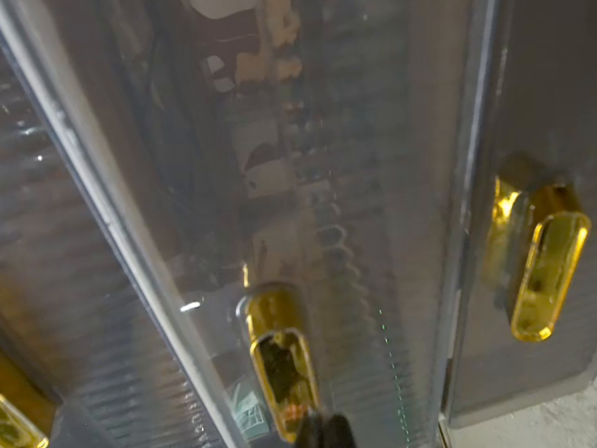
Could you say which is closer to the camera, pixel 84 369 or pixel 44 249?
pixel 44 249

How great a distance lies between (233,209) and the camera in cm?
8.6

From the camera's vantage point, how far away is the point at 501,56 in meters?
0.073

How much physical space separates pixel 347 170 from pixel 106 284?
0.056 meters

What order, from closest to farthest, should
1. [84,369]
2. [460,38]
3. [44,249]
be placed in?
[460,38] → [44,249] → [84,369]

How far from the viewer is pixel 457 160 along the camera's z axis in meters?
0.085

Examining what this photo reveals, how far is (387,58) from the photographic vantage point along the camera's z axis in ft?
0.228

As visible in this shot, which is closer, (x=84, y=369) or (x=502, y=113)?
(x=502, y=113)

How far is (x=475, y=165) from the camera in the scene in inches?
3.43

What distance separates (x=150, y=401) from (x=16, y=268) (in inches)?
2.14

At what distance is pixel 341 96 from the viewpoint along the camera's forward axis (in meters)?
0.073

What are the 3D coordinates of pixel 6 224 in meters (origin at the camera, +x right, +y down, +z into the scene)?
(-0.053, 0.000, 0.086)

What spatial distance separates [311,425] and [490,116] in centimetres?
6.6

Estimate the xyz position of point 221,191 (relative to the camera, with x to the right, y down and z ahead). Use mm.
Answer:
(-14, -6, 83)

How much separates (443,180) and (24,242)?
0.082m

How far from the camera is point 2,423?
0.385 feet

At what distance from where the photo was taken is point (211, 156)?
0.255 ft

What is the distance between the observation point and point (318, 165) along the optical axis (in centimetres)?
8.2

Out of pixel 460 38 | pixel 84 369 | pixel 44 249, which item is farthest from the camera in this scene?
pixel 84 369

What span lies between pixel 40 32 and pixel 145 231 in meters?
0.037

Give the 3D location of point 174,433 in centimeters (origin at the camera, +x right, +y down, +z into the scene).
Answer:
(-3.7, 5.8, 14.2)

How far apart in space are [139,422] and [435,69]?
12.1 cm

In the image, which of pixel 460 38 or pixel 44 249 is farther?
pixel 44 249
